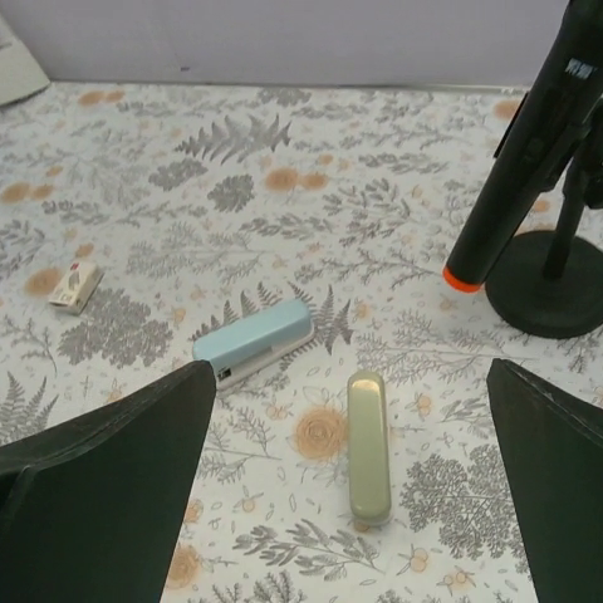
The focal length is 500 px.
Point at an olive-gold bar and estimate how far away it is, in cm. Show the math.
Location: (368, 445)
Endpoints: (364, 371), (371, 524)
Span in the image = √((371 − 364)² + (524 − 371)²) = 153 px
True span ≈ 10.9 cm
Depth = focal length × true span ÷ span in the image = 500 × 10.9 ÷ 153 = 35.6 cm
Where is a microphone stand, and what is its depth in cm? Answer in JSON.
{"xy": [554, 287], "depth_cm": 43.2}
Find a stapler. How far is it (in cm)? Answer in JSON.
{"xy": [255, 342], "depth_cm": 41.1}
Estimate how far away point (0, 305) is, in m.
0.526
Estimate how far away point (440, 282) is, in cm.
47.3
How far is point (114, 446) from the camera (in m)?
0.088
